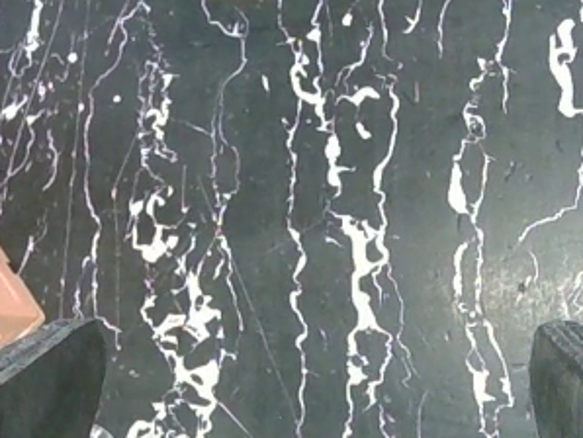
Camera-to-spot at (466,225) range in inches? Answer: ~15.4 inches
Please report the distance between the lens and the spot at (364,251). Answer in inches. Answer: ~16.1 inches
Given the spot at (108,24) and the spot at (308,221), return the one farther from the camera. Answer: the spot at (108,24)
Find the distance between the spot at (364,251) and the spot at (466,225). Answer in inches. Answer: ~2.2 inches
